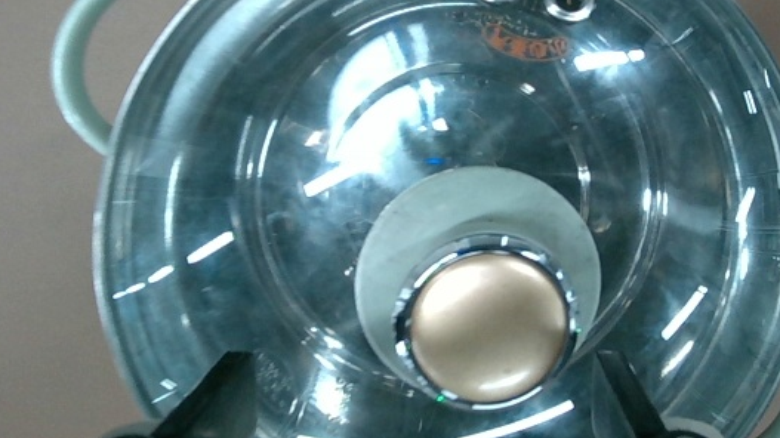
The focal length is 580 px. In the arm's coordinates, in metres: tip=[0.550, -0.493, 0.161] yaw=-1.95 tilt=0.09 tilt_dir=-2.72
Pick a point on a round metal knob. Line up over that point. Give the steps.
Round metal knob: pixel (483, 326)
Going straight down, the gripper lands at: (425, 363)
Gap right in the image ~ 0.014 m
Gap up in the image ~ 0.024 m
Image right, in the arm's axes = (cos(yaw), sin(yaw)) = (cos(-1.95), sin(-1.95)) = (-0.370, -0.929)
Image up, in the arm's axes = (-sin(yaw), cos(yaw)) = (0.929, -0.370)
Move = gap right * image right + gap up * image up = 0.014 * (-0.370, -0.929) + 0.024 * (0.929, -0.370) = (0.017, -0.022) m
Goal = tip + move = (0.550, -0.493) + (0.017, -0.022) = (0.567, -0.515) m
Distance to move = sqrt(0.017**2 + (-0.022)**2) = 0.028 m
Lined up before moving (within 0.02 m)? 0.028 >= 0.02, so no
